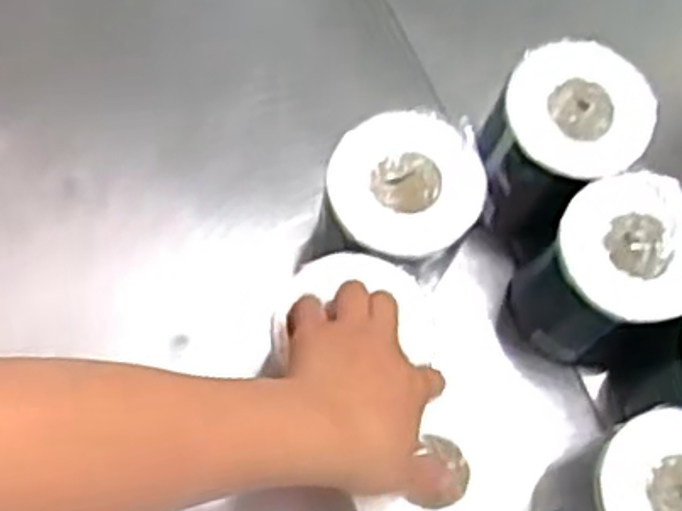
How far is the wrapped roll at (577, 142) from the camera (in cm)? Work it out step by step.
Edges: (485, 225), (653, 92)
Actual span: about 14.5 cm
Span in pixels = sqrt((653 - 485)^2 + (225 - 92)^2) = 214 px
Focal length: about 970 px
Depth = focal length * actual span / span in pixels = 970 * 14.5 / 214 = 65.7 cm
